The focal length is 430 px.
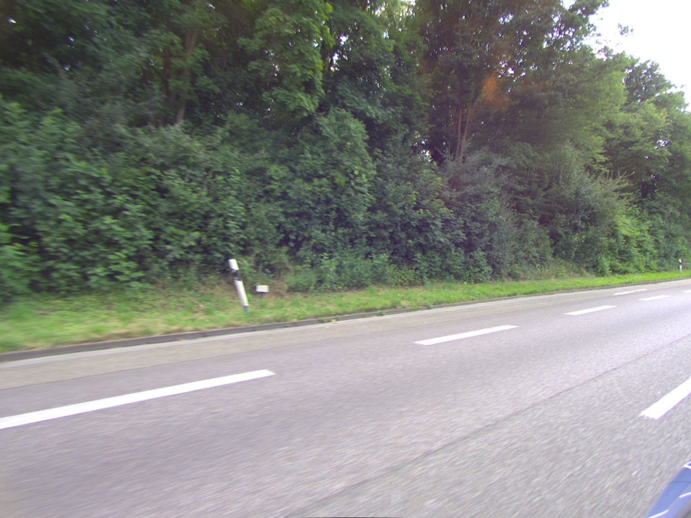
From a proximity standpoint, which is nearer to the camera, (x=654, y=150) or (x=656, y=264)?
(x=656, y=264)

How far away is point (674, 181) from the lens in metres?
37.8

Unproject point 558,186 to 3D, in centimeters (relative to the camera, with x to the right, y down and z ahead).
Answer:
(1271, -414, 2529)

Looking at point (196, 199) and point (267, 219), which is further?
point (267, 219)

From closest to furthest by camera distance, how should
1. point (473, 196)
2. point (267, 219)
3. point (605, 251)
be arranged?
point (267, 219), point (473, 196), point (605, 251)

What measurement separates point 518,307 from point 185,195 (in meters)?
9.54

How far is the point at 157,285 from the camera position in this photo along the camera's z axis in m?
10.5

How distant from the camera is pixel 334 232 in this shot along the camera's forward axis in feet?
46.4

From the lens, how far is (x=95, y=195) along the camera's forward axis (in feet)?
31.2

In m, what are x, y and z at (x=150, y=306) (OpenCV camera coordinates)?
(-4.29, 1.01, 9.56)

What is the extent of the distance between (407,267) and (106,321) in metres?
10.3

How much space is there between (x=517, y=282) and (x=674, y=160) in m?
32.4

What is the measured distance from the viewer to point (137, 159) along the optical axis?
11.5m

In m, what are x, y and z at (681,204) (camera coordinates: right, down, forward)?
(29.99, -4.67, 37.69)

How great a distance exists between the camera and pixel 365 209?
1514cm

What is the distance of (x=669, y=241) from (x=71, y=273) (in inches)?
1696

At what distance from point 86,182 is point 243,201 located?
399cm

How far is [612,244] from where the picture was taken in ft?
93.6

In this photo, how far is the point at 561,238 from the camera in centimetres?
2529

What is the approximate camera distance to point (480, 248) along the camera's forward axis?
60.1 ft

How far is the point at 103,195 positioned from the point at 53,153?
1236mm

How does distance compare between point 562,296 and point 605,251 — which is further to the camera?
point 605,251

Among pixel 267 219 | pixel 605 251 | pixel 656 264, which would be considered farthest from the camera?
pixel 656 264
